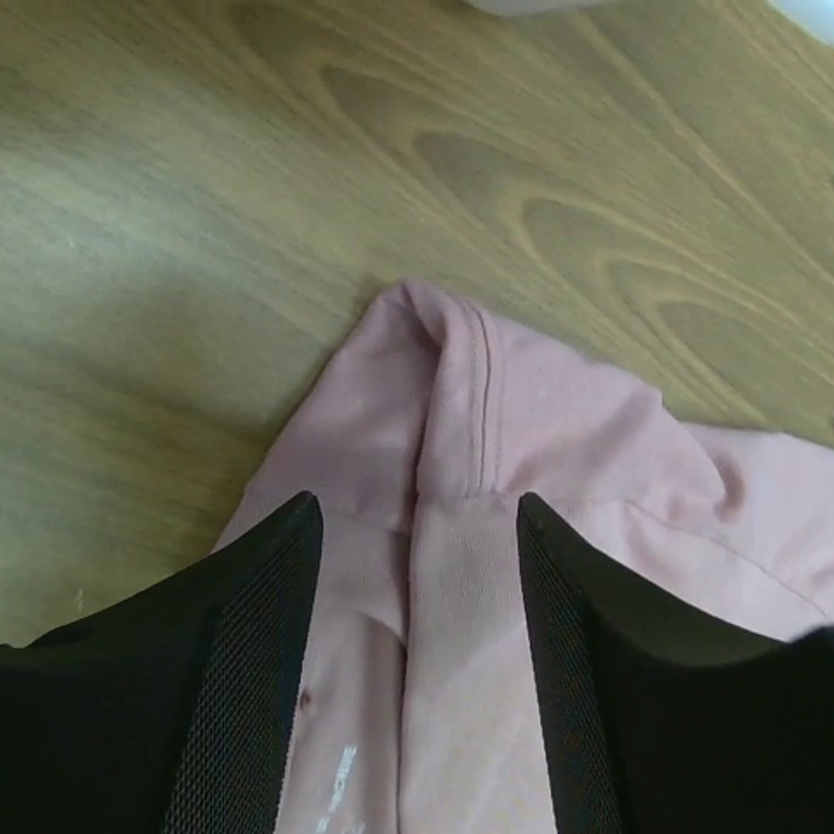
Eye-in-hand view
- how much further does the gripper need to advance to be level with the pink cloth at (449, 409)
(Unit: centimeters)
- 3.2 centimeters
